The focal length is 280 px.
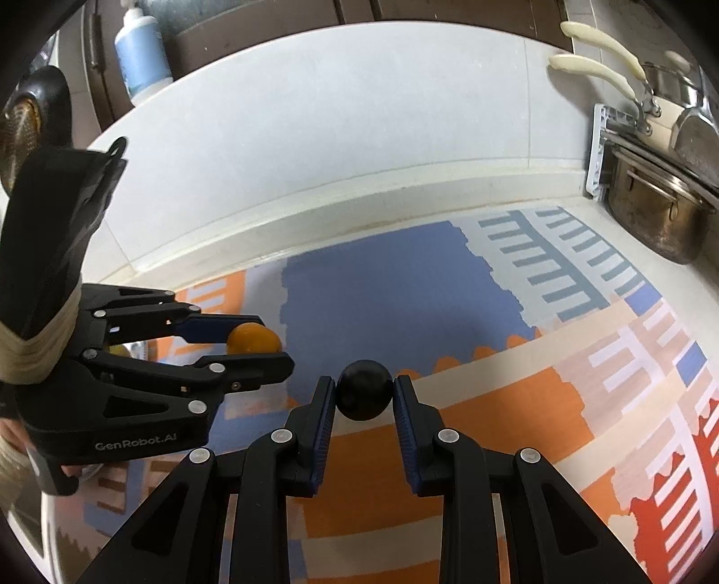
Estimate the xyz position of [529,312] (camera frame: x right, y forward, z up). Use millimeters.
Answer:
(131, 192, -2)

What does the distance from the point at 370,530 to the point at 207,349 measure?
0.662 ft

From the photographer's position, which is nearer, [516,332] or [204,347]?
[516,332]

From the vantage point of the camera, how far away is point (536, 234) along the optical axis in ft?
0.860

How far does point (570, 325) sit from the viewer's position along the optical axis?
0.572 feet

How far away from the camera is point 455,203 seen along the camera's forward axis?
12.39 inches

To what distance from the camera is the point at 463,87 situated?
0.225 m

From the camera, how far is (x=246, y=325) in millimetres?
150

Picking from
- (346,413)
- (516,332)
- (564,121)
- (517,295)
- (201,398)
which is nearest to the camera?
(201,398)

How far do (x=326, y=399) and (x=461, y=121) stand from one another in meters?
0.326

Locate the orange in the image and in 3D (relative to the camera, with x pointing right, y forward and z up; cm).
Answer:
(254,339), at (-6.0, 14.4, -1.7)

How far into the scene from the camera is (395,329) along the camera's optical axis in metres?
0.205

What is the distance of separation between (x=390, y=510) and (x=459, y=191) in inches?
12.97

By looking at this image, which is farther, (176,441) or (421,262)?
(421,262)

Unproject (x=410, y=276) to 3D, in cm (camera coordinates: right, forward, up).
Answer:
(4.2, 24.4, 2.9)

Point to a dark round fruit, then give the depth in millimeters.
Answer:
(364, 389), 111 millimeters

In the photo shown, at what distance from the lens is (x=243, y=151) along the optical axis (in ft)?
0.797

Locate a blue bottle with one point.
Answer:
(141, 59)

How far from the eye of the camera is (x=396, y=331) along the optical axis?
20.5cm

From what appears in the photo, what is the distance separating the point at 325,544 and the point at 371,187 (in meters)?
0.326
